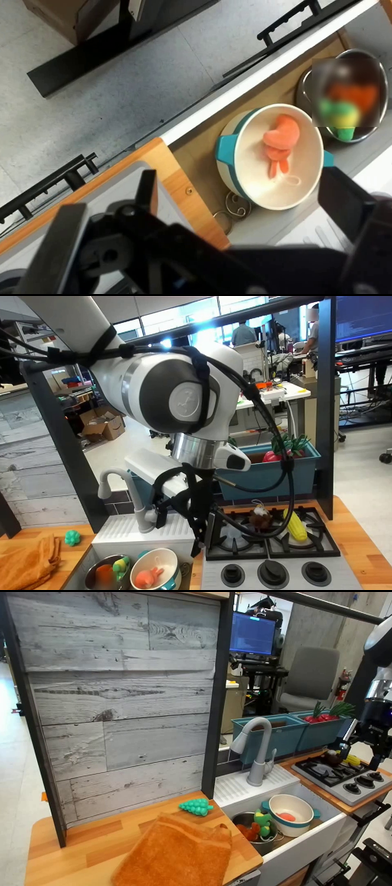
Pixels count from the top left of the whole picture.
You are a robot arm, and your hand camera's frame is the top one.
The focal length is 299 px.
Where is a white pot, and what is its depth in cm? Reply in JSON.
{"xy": [253, 164], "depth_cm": 40.1}
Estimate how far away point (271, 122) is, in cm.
39.0
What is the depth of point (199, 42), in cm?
89.3
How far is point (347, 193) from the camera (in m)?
0.13
